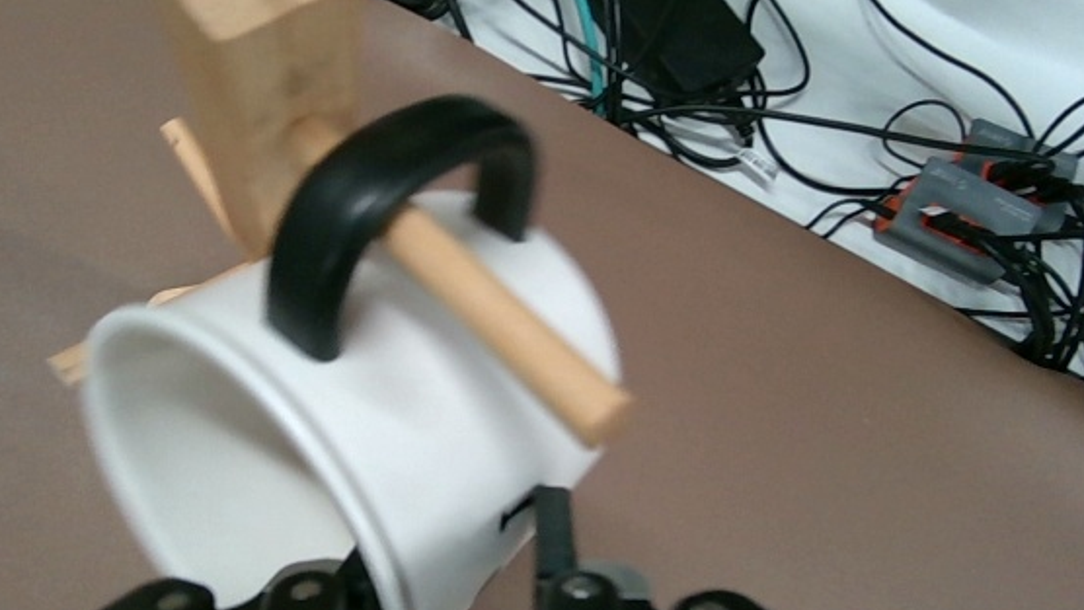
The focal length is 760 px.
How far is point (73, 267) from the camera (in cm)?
41.9
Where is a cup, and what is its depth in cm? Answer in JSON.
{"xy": [254, 458], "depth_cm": 19.4}
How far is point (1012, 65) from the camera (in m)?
0.663
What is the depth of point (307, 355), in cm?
12.8
